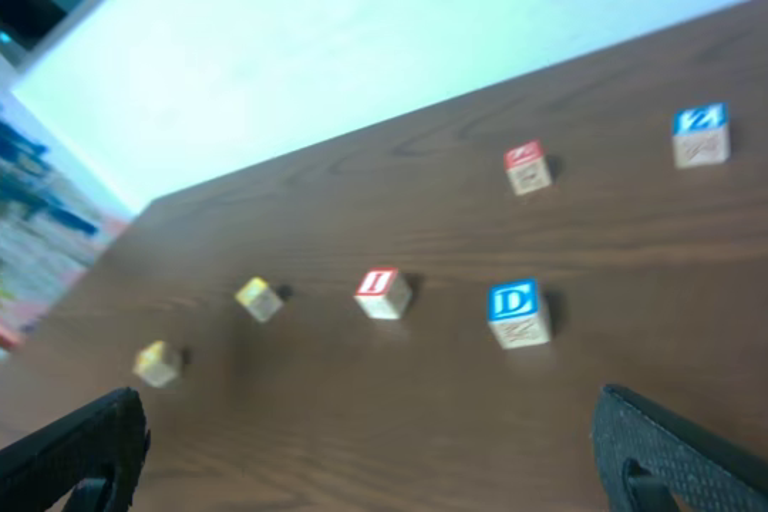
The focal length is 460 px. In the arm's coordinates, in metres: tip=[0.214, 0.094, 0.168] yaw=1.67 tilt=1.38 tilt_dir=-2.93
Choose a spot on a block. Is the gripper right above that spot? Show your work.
Block: at (519, 320)
Going straight down, the gripper lands: below the picture
Offset right in the picture ≈ 0.023 m
Offset up in the picture ≈ 0.145 m
Picture right, in the arm's axes = (cos(yaw), sin(yaw)) = (cos(1.67), sin(1.67)) = (-0.099, 0.995)
Picture up, in the arm's axes = (-sin(yaw), cos(yaw)) = (-0.995, -0.099)
Move = offset right * picture right + offset up * picture up = 0.023 * (-0.099, 0.995) + 0.145 * (-0.995, -0.099) = (-0.147, 0.009) m
New position = tip + move = (0.214, 0.094) + (-0.147, 0.009) = (0.067, 0.103) m
Length of the move = sqrt((-0.147)^2 + 0.009^2) = 0.147 m
Lined up (within 0.02 m)? 0.147 >= 0.02, so no
